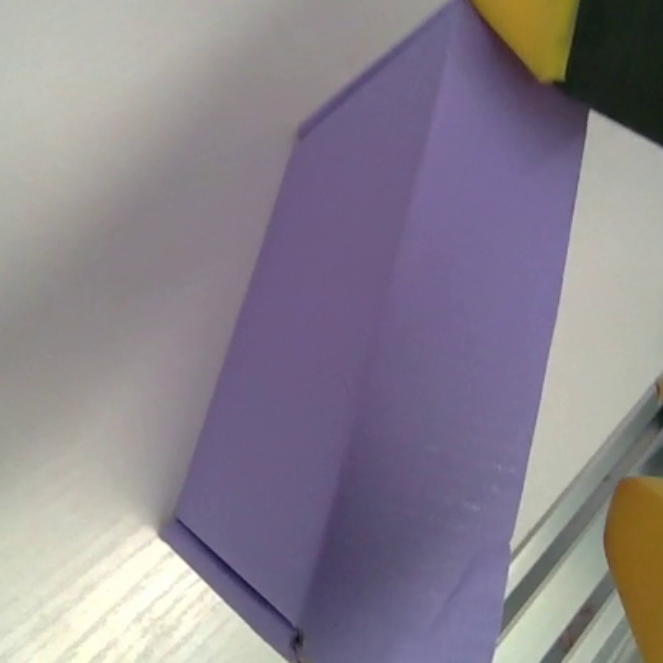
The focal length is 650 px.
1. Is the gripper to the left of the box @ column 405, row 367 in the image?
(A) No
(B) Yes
B
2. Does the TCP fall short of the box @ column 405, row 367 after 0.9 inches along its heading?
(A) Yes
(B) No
A
